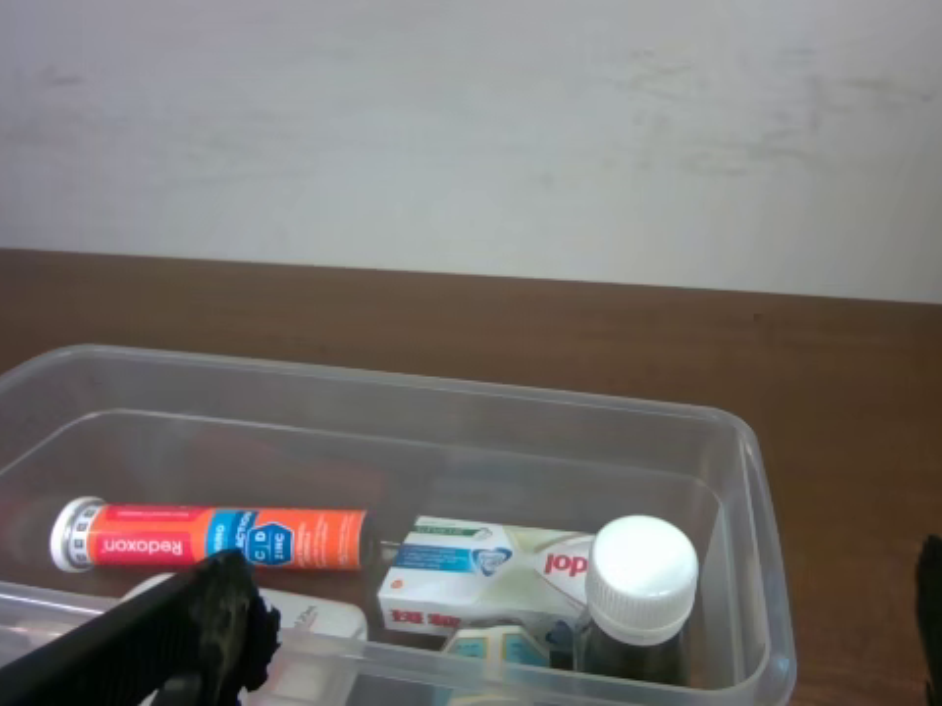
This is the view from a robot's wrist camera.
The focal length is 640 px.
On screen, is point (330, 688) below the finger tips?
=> yes
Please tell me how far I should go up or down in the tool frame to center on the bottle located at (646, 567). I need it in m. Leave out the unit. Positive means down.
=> 0.055
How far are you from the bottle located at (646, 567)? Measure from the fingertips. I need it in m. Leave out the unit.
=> 0.086
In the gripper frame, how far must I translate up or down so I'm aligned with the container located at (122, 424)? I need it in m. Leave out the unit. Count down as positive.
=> 0.091
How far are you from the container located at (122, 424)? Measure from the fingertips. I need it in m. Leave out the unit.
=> 0.305
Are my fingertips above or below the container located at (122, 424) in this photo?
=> below
